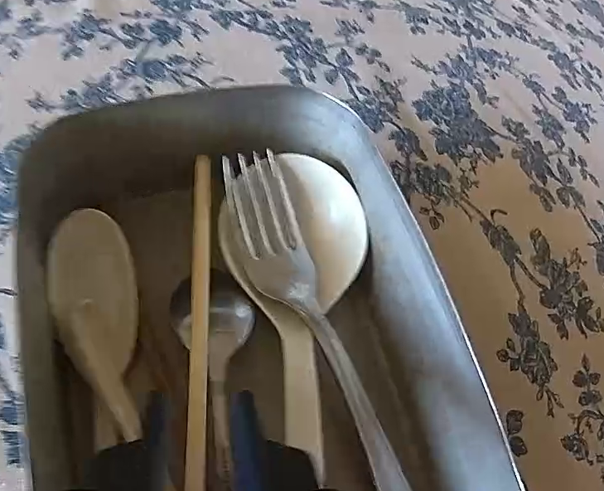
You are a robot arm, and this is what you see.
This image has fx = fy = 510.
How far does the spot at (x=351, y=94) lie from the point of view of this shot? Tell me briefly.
The range from the camera to the spot at (x=351, y=94) is 11.0 in.
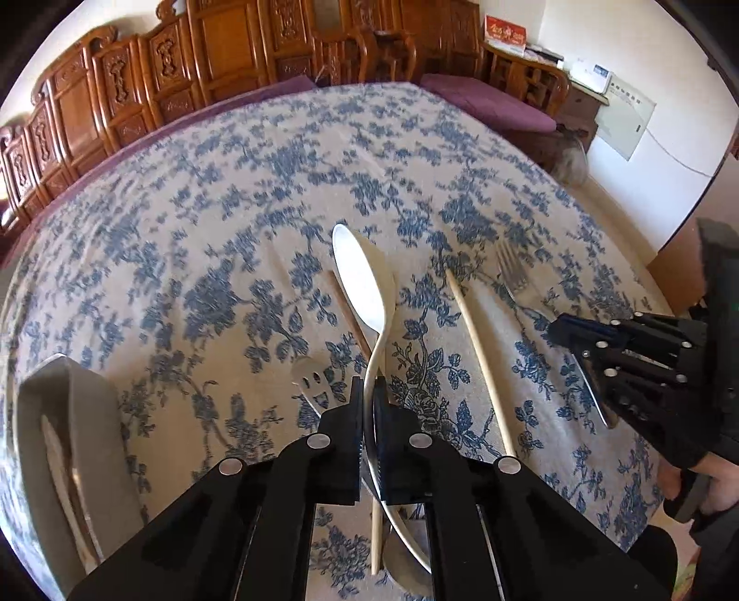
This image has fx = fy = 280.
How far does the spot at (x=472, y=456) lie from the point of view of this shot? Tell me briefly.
The range from the camera to the spot at (x=472, y=456) is 5.7 in.
